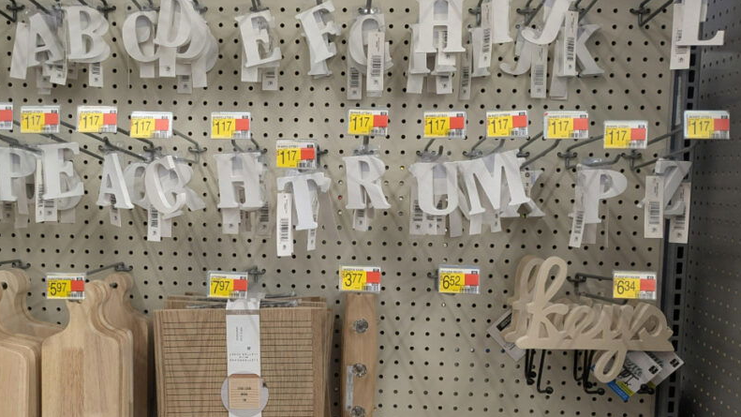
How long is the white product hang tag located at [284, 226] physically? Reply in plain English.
That's around 8.0 cm.
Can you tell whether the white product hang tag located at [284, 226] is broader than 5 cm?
no
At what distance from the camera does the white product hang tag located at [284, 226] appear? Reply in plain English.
Depth: 97.1 cm.
